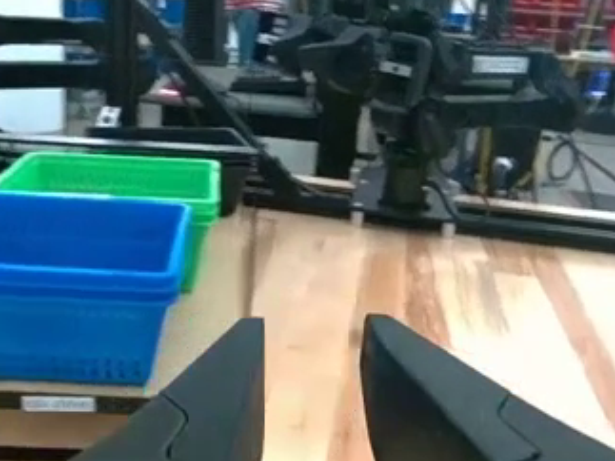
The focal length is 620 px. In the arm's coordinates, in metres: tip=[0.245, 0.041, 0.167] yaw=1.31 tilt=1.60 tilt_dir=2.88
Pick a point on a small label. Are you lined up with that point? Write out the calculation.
Small label: at (69, 404)
Going straight down, the gripper lands: below the picture
Offset right in the picture ≈ -0.100 m
Offset up in the picture ≈ 0.179 m
Picture right, in the arm's axes = (cos(yaw), sin(yaw)) = (cos(1.31), sin(1.31)) = (0.258, 0.966)
Picture up, in the arm's axes = (-sin(yaw), cos(yaw)) = (-0.966, 0.258)
Move = offset right · picture right + offset up · picture up = -0.100 · (0.258, 0.966) + 0.179 · (-0.966, 0.258) = (-0.199, -0.050) m
New position = tip + move = (0.245, 0.041) + (-0.199, -0.050) = (0.046, -0.009) m
Length of the move = √((-0.199)² + (-0.050)²) = 0.205 m
Lined up (within 0.02 m)? 0.205 ≥ 0.02, so no
